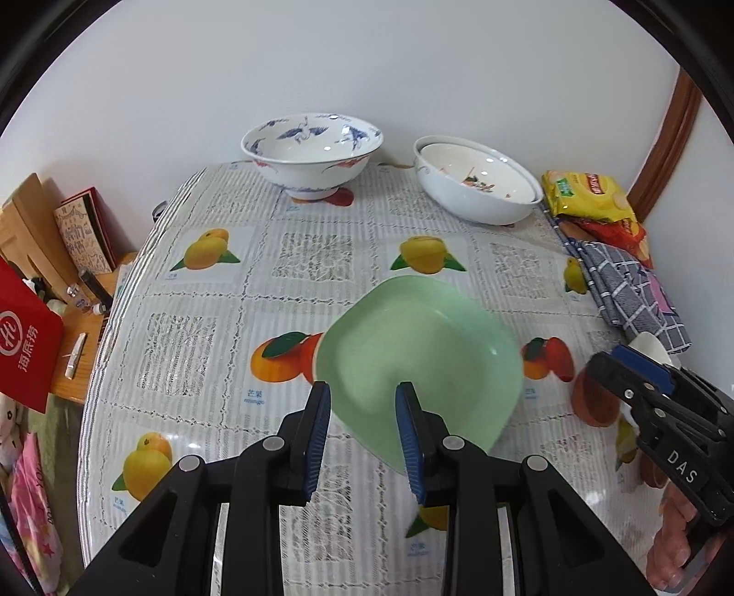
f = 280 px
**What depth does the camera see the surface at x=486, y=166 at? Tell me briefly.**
38.6 cm.

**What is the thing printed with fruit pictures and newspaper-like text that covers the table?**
It is a tablecloth.

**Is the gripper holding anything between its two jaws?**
No, nothing

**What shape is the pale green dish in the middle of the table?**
Square with rounded corners

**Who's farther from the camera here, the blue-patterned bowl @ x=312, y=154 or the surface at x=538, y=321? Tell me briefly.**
The blue-patterned bowl @ x=312, y=154.

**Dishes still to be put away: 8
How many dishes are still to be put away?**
8 dishes

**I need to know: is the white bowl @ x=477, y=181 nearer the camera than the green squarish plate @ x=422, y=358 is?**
no

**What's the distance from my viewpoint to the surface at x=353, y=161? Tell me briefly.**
Maybe 27.8 cm.

